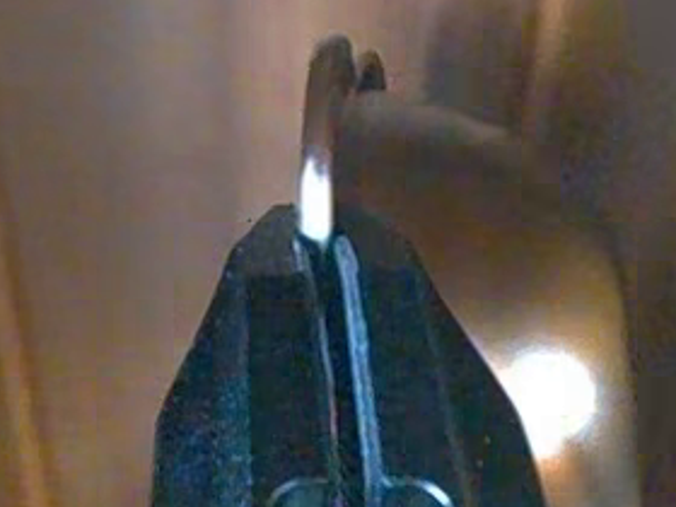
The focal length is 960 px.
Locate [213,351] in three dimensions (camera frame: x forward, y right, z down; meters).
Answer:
(0.082, -0.011, 0.008)

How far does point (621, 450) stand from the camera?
0.413 ft

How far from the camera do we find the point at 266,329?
83 mm

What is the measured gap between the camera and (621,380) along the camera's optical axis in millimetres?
125

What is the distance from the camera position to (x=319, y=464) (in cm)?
7.2

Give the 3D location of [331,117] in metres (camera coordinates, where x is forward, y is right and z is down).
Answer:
(0.103, -0.001, -0.015)

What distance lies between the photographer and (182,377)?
8.0cm

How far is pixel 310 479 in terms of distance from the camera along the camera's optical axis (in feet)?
0.234

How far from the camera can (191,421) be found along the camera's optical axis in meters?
0.076

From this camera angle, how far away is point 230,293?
87 mm

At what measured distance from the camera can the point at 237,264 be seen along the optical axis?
9.0cm
